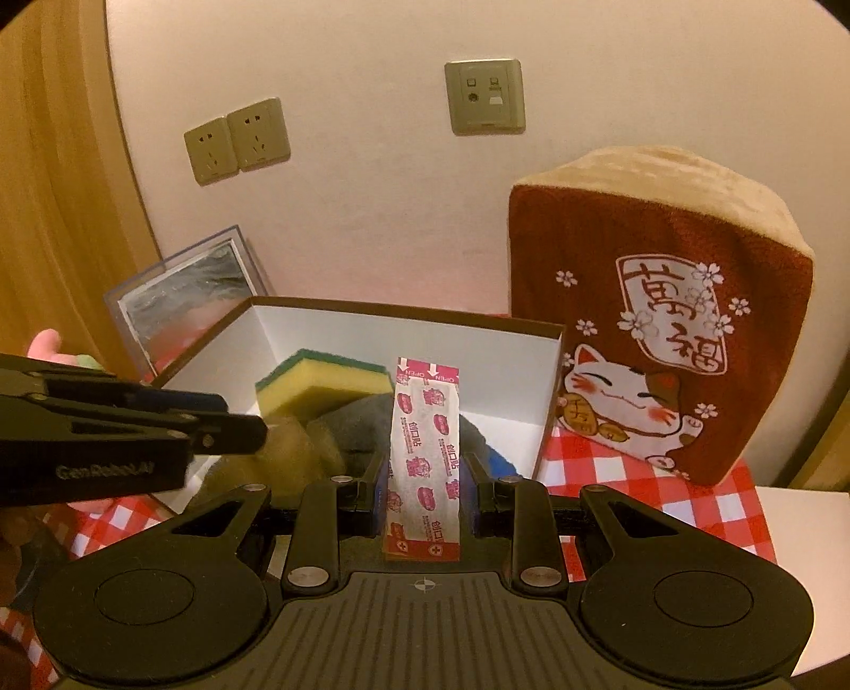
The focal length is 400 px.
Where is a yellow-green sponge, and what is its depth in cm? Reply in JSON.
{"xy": [308, 384], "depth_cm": 29.6}
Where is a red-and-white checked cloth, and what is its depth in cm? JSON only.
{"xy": [727, 509], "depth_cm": 25.1}
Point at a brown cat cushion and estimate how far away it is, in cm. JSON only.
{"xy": [674, 269], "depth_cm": 21.0}
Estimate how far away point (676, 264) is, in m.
0.21
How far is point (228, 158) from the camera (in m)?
0.45
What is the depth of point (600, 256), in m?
0.24
